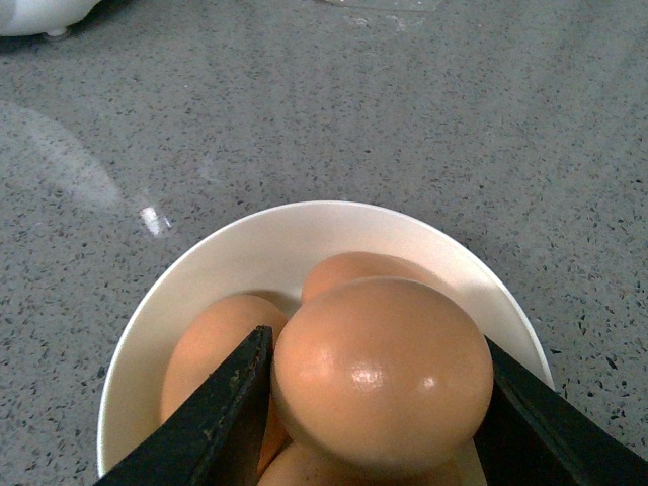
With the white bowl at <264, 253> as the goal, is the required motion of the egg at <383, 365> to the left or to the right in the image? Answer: left
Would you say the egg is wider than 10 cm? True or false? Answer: false
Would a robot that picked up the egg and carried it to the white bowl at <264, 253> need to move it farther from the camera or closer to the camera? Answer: farther
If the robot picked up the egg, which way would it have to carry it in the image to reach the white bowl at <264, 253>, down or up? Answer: up
